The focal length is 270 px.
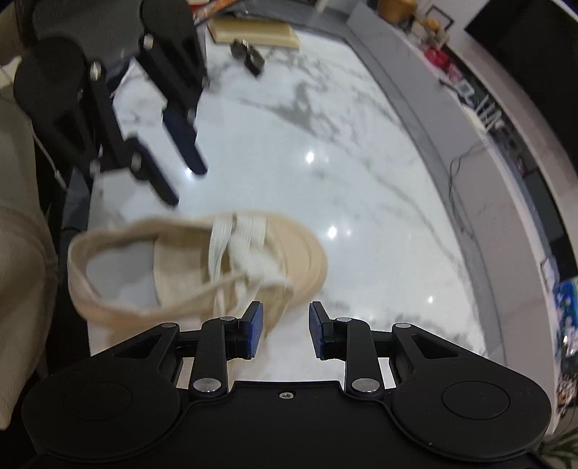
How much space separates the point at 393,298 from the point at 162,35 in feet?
1.225

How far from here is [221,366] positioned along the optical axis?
0.218 ft

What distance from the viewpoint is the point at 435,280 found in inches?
15.11

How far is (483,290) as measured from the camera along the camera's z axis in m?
1.074

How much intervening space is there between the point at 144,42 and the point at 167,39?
17 millimetres

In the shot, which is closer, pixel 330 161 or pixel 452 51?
pixel 330 161

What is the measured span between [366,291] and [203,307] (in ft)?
0.702

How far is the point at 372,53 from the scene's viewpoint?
168.8cm

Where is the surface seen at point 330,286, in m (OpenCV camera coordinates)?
(0.051, 0.052, 0.313)

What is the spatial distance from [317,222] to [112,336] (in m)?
0.271

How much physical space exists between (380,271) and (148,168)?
0.996ft

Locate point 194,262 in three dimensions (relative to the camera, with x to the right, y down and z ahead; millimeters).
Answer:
(-81, 17, 227)

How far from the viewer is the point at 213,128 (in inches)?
13.55

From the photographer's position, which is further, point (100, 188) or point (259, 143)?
point (259, 143)

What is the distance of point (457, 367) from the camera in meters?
0.055

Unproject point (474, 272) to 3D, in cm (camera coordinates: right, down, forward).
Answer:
(92.0, 14.6, 109.0)

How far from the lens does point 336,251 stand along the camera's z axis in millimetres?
335

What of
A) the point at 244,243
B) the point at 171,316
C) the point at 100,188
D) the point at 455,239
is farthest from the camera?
the point at 455,239

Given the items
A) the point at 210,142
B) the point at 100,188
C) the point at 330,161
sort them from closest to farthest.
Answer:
the point at 100,188, the point at 210,142, the point at 330,161

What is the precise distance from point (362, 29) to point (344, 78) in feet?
6.417

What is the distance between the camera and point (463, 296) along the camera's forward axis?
15.66 inches

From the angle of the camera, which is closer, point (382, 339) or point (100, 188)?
point (382, 339)

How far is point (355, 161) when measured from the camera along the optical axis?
1.371ft
